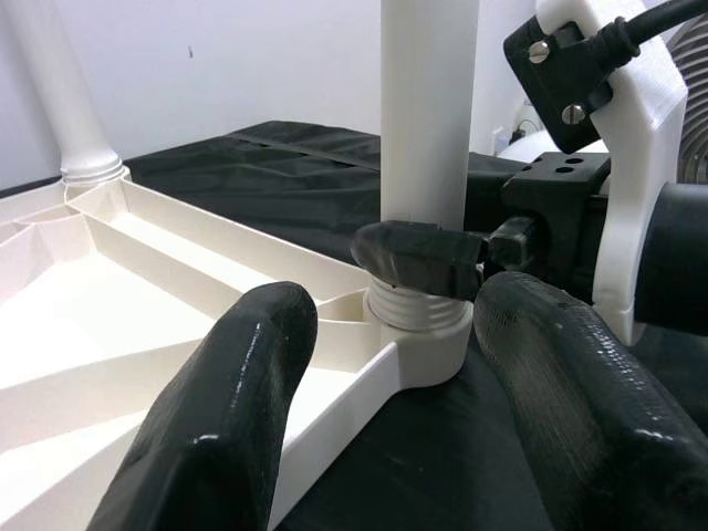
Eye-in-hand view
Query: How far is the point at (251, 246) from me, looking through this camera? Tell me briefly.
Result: Roughly 11.1 inches.
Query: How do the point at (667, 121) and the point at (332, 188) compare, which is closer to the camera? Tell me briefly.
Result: The point at (667, 121) is in front.
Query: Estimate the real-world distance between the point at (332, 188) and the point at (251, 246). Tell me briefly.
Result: About 6.1 inches, straight-line.
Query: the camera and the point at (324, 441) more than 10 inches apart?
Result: No
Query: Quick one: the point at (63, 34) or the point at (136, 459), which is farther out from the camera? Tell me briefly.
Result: Looks like the point at (63, 34).
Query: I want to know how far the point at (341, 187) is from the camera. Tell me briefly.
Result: Estimated at 16.5 inches.
